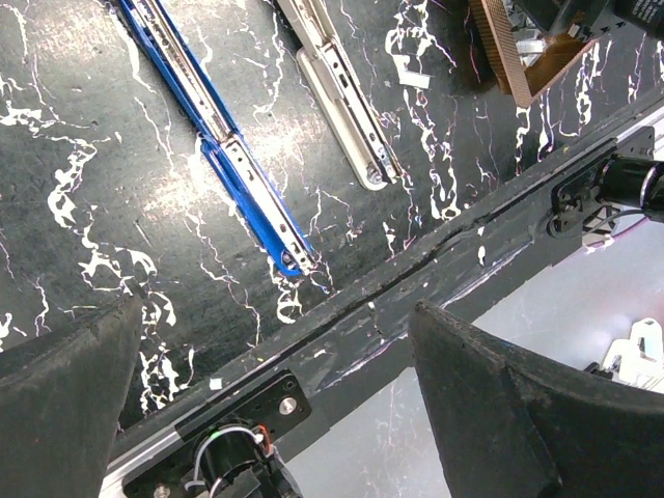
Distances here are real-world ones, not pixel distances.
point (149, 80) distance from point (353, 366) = 364 millimetres.
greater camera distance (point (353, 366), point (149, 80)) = Point (353, 366).
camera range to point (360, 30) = 401 millimetres.
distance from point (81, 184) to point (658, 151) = 777 millimetres.
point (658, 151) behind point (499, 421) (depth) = 618 millimetres.
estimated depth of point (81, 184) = 314 millimetres.
